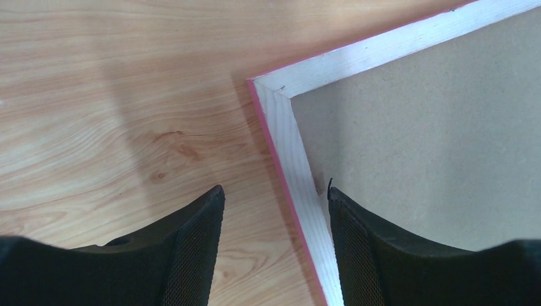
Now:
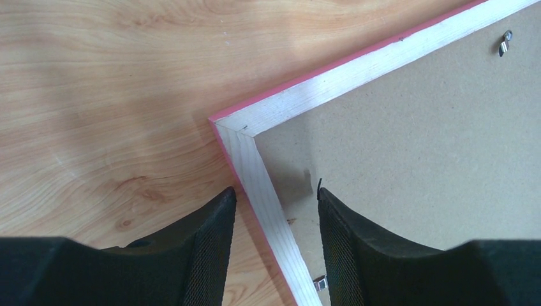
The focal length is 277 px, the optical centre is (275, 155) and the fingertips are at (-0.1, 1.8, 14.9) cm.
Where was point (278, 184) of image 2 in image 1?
[310, 152]
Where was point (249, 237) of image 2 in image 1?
[276, 205]
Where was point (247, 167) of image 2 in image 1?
[282, 130]
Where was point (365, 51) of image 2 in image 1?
[412, 20]
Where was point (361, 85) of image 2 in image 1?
[404, 55]
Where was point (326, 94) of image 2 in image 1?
[367, 61]
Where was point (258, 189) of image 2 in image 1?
[290, 155]
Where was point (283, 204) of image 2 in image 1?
[314, 174]
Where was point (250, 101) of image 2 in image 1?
[290, 62]
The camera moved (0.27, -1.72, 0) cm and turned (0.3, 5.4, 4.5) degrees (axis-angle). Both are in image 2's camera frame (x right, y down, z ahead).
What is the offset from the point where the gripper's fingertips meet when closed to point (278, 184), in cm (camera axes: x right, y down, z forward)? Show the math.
Same point in image 1: (310, 152)
Lens distortion: small
Corrected for the turn = (310, 152) rotated by (-0.3, -5.4, -4.5) degrees = (283, 152)
Parallax in y = 152 − 184 = -32 px
Pixels from centre = 152 − 155 = -3 px
Depth = (focal length × move down − pixels from centre × move ahead) ÷ parallax = (277 × (-1.72) − (-3) × 0) ÷ (-32) = (-476.44 − 0) ÷ (-32) = -476.44 ÷ (-32) = 14.9 cm
Right of the camera = (x − centre x) × depth ÷ focal length = (278 − 275) × 14.9 ÷ 277 = 0.2 cm
Down from the camera = (y − centre y) × depth ÷ focal length = (184 − 155) × 14.9 ÷ 277 = 1.6 cm
From the fingertips = (right, down, depth) − fingertips = (0.2, 1.6, 14.9) − (-0.1, 1.8, 14.9) = (0.3, -0.2, 0.0) cm
Would the fingertips close on that exact spot? yes
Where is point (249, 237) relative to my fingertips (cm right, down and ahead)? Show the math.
Same point in image 1: (276, 205)
Lens distortion: small
Corrected for the turn = (276, 205) rotated by (-0.3, -5.4, -4.5) degrees = (254, 207)
Parallax in y = 207 − 237 = -30 px
Pixels from centre = 207 − 155 = 52 px
Depth = (focal length × move down − pixels from centre × move ahead) ÷ parallax = (277 × (-1.72) − 52 × 0) ÷ (-30) = (-476.44 − 0) ÷ (-30) = -476.44 ÷ (-30) = 15.9 cm
Right of the camera = (x − centre x) × depth ÷ focal length = (249 − 275) × 15.9 ÷ 277 = -1.5 cm
Down from the camera = (y − centre y) × depth ÷ focal length = (237 − 155) × 15.9 ÷ 277 = 4.7 cm
From the fingertips = (right, down, depth) − fingertips = (-1.5, 4.7, 15.9) − (-0.1, 1.8, 14.9) = (-1.4, 2.9, 1.0) cm
Would the fingertips close on that exact spot? no
